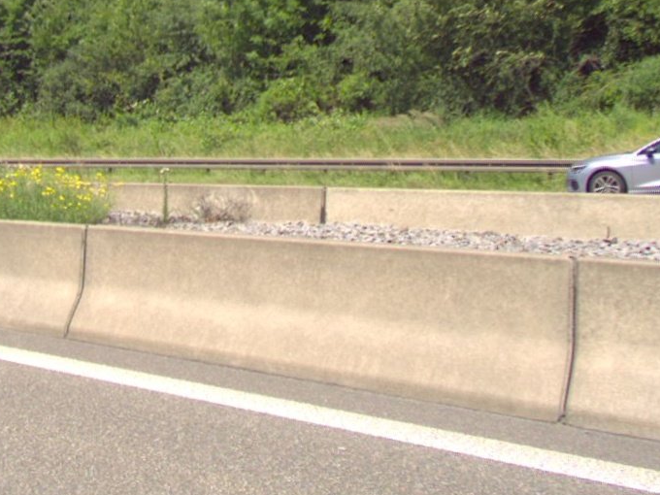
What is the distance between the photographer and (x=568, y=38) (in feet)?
110

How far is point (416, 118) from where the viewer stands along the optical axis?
102 ft

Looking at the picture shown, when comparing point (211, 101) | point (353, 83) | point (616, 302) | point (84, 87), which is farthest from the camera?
point (84, 87)

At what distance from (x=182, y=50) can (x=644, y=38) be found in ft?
56.2

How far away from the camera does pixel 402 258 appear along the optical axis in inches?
238

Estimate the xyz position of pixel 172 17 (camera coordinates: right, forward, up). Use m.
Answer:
(-6.74, 41.59, 9.72)

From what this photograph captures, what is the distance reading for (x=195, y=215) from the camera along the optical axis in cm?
910

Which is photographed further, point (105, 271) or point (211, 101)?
point (211, 101)

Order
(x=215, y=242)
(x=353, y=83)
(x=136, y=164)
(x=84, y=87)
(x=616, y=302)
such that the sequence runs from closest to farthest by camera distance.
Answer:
(x=616, y=302) < (x=215, y=242) < (x=136, y=164) < (x=353, y=83) < (x=84, y=87)

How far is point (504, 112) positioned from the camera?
33919mm

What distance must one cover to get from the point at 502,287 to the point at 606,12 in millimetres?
29840

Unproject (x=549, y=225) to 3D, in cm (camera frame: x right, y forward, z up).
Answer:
(156, 774, 18)

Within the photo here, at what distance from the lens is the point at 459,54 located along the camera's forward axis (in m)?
32.4

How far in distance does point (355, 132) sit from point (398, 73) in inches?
157

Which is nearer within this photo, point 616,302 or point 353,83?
point 616,302

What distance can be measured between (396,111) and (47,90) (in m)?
19.3

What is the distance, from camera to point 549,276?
566 centimetres

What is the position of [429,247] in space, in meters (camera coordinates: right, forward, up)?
(0.66, 7.23, 0.01)

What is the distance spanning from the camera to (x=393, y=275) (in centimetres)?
604

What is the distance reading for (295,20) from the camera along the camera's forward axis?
40.0 metres

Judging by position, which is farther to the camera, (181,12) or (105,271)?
(181,12)

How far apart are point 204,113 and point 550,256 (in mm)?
32323

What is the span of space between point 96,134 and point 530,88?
18.2 m
